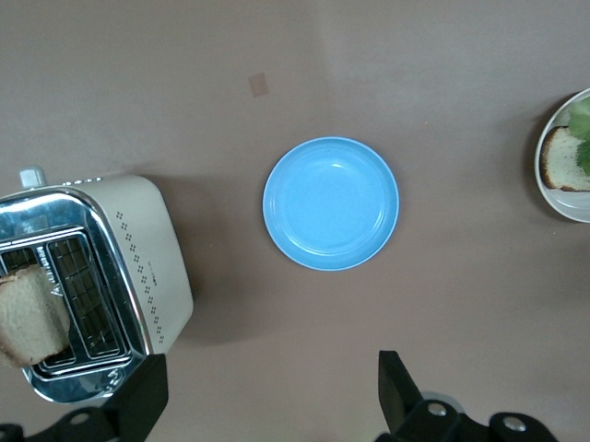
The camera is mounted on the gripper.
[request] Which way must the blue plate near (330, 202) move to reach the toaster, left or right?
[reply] left
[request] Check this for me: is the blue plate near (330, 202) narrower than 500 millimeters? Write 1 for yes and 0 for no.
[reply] 1
